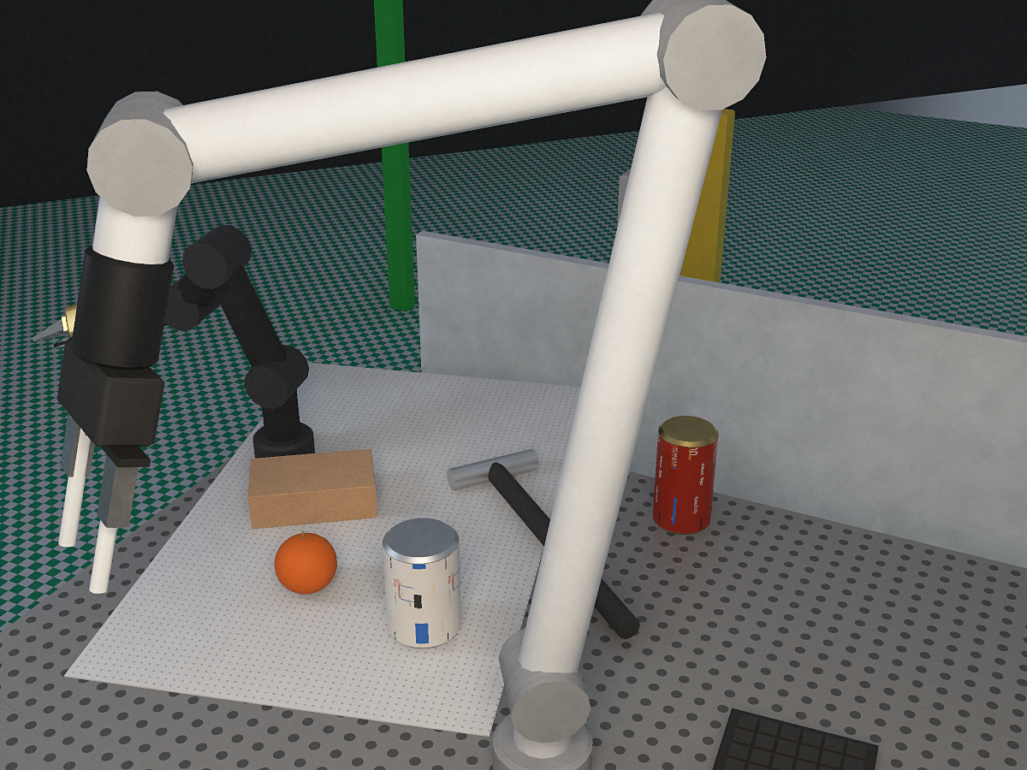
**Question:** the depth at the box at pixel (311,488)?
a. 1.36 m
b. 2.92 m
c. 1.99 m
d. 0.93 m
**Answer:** a. 1.36 m

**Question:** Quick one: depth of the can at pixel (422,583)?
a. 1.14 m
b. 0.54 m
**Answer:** a. 1.14 m

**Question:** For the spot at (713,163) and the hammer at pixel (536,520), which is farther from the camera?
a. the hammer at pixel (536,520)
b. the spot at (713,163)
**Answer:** b. the spot at (713,163)

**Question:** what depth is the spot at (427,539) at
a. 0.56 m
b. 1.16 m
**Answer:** b. 1.16 m

